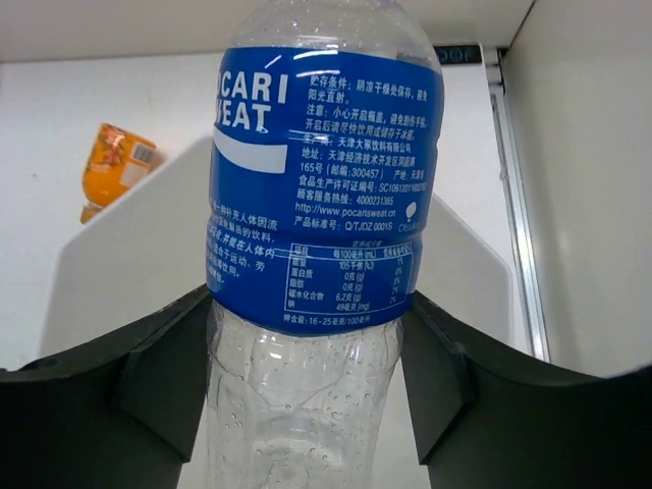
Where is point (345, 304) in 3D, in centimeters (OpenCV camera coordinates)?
(0.5, 1.3, 10.0)

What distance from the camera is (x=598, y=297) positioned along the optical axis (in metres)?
0.411

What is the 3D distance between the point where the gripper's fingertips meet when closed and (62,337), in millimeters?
132

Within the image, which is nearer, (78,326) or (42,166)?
(78,326)

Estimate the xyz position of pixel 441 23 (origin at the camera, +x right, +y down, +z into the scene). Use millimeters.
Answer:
(150, -294, 513)

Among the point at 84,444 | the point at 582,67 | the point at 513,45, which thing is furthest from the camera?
the point at 513,45

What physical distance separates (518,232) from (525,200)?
0.155 ft

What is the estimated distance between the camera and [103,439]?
0.234 ft

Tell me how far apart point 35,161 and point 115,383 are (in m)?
0.575

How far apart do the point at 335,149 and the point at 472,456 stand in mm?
68

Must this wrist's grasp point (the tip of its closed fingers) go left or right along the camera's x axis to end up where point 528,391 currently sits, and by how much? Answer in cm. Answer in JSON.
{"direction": "right", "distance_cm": 3.4}

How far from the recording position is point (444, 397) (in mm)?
91

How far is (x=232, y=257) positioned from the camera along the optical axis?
10.2cm

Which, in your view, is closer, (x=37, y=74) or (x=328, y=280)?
(x=328, y=280)

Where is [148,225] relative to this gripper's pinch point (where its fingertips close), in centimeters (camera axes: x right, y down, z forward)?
(-9.0, -3.0, 6.6)

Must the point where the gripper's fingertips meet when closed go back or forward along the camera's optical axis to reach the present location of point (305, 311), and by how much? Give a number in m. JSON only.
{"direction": "back", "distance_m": 0.050}

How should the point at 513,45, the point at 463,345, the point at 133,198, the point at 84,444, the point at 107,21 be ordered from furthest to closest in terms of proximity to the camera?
1. the point at 513,45
2. the point at 107,21
3. the point at 133,198
4. the point at 463,345
5. the point at 84,444

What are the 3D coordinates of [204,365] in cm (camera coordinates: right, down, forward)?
(-4.0, 3.7, 12.9)

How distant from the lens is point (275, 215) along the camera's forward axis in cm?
9.4

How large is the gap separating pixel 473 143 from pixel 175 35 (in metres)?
0.408

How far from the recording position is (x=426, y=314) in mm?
112

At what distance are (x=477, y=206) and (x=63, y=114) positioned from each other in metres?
0.556

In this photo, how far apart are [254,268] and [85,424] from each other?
0.155ft

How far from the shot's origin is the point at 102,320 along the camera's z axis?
0.217 metres

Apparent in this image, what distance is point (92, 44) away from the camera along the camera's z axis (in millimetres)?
519

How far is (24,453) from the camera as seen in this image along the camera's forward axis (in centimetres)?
5.7

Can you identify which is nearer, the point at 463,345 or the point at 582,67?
the point at 463,345
